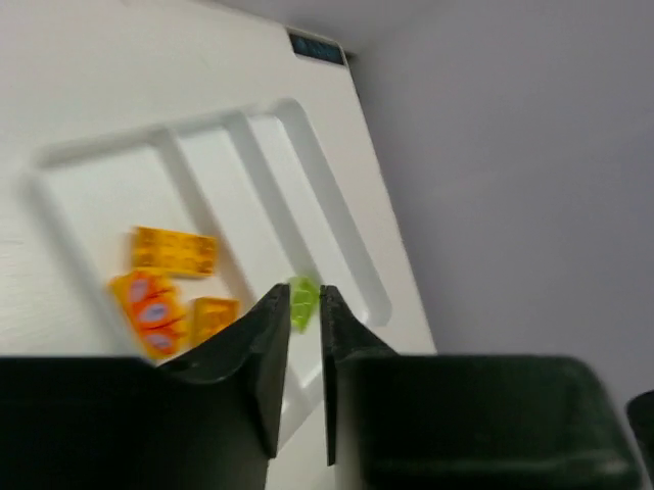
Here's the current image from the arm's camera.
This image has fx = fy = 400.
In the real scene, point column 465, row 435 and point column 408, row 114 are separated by 24.3 inches, point to point.
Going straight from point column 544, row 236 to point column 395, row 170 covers 9.0 inches.
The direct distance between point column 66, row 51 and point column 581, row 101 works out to 20.4 inches.
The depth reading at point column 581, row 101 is 18.1 inches.
